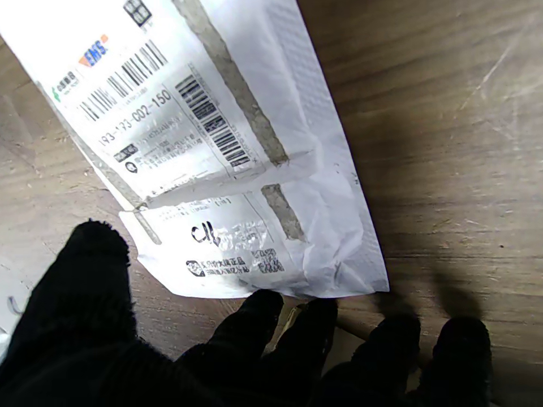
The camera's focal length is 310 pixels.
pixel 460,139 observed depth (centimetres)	10
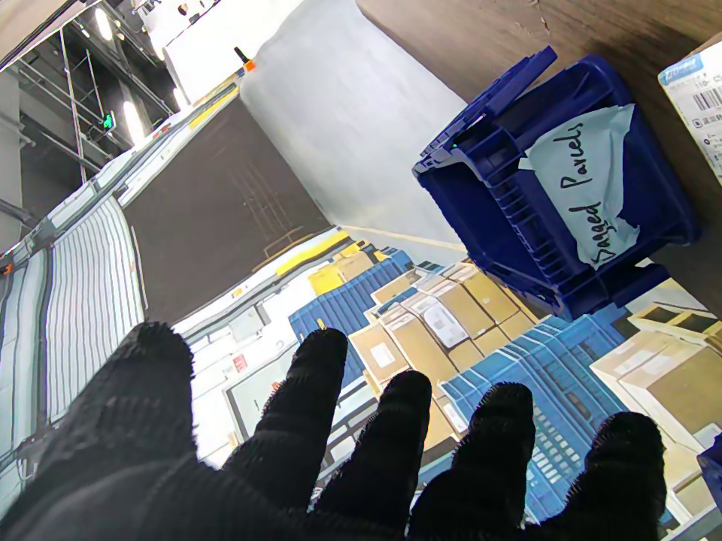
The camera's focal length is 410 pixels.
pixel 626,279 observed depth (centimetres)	36
